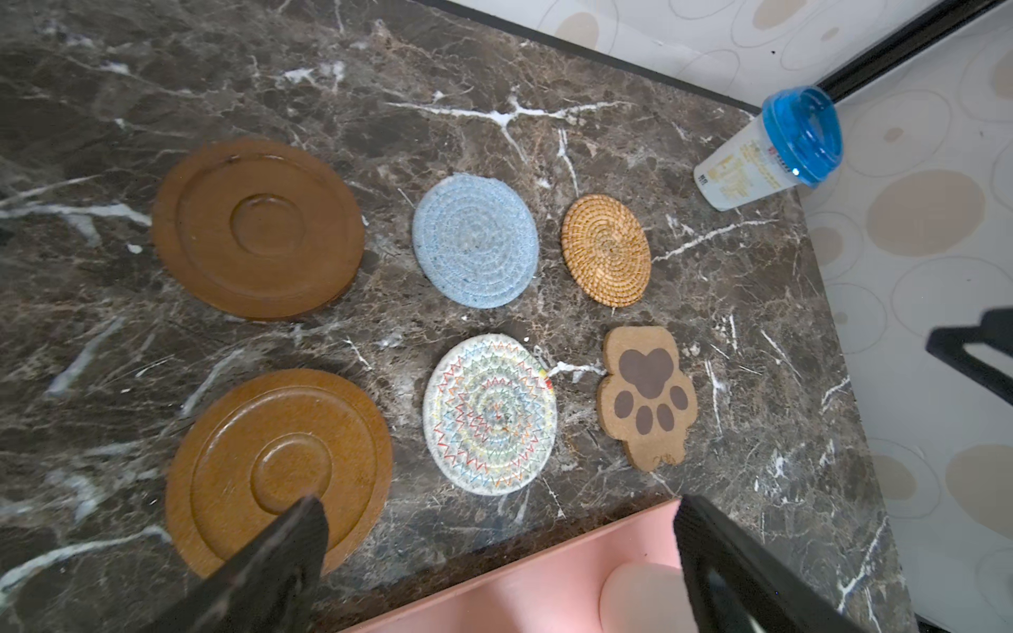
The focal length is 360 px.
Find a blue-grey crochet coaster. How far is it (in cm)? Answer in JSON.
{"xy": [472, 227], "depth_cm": 28.1}
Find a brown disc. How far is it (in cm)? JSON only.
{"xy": [293, 436], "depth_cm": 20.5}
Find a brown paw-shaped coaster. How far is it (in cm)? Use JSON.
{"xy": [645, 396], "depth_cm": 32.3}
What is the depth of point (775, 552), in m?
0.364
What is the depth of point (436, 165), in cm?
28.7
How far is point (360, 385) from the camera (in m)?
0.232
